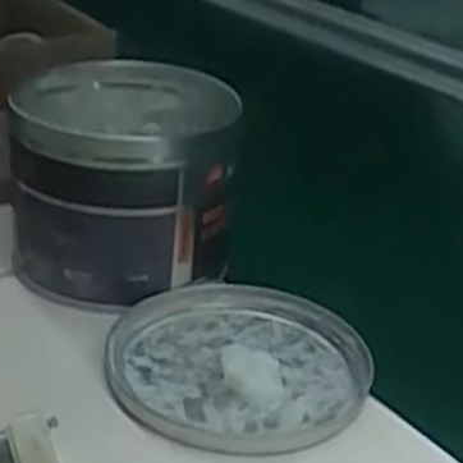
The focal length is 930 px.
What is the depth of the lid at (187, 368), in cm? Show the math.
Edges: (104, 350), (373, 382)
Actual size ≈ 14.0 cm
Size in the image = √((373 - 104)² + (382 - 350)²) = 271 px
Depth = focal length × actual size / size in the image = 930 × 14.0 / 271 = 48.0 cm
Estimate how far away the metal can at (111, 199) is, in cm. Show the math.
Edges: (120, 60), (120, 309)
Actual size ≈ 15.0 cm
Size in the image = 309 - 60 = 249 px
Depth = focal length × actual size / size in the image = 930 × 15.0 / 249 = 56.0 cm
